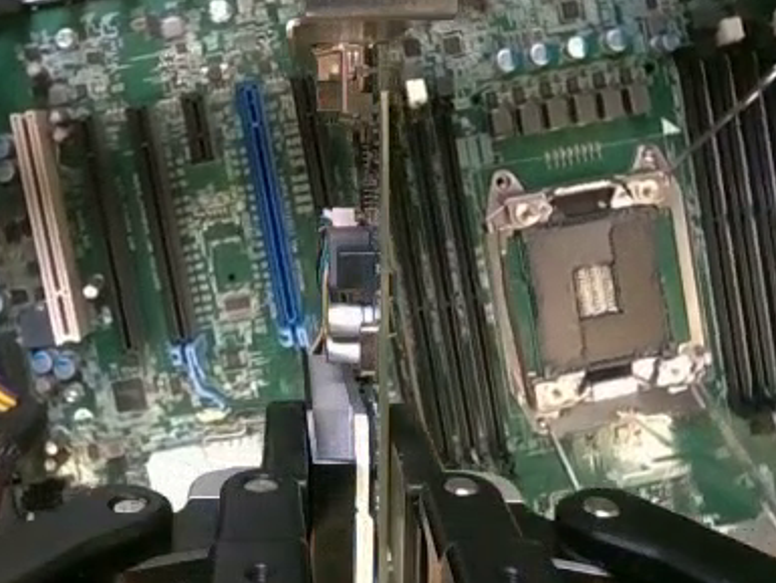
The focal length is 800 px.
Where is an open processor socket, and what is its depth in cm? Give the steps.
Location: (597, 285)
Edge pixels: (578, 183), (616, 412)
Size in the image = sqrt((616 - 578)^2 + (412 - 183)^2) = 232 px
Real size: about 8.6 cm
Distance from the camera = focal length * real size / size in the image = 800 * 8.6 / 232 = 29.7 cm
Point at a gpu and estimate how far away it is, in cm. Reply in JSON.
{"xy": [345, 285], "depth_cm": 14.6}
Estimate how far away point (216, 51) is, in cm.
29.7
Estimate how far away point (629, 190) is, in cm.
29.4
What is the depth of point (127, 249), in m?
0.30
